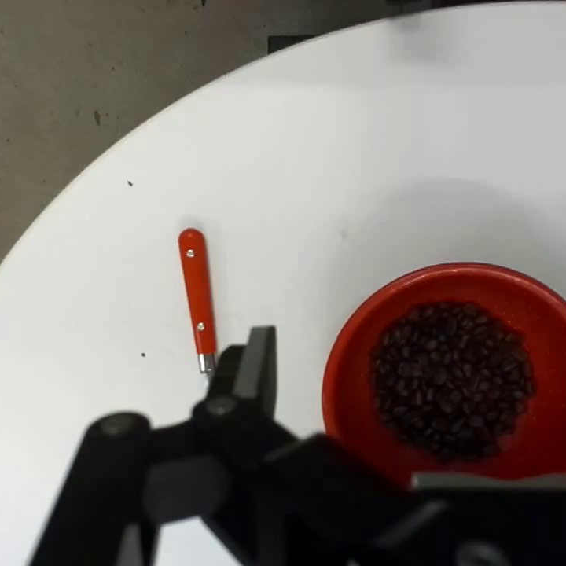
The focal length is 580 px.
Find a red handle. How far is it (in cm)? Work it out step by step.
Position in the image: (192, 238)
Endpoints: (189, 228), (209, 354)
Size in pixels = √((209 − 189)² + (354 − 228)²) = 128 px
Actual size ≈ 8.8 cm
Depth = focal length × actual size / size in pixels = 580 × 8.8 / 128 = 39.9 cm
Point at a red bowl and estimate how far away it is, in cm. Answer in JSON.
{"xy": [552, 446], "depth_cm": 35.5}
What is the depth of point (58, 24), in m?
1.115
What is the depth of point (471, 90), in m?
0.367
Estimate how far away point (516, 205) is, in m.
0.374
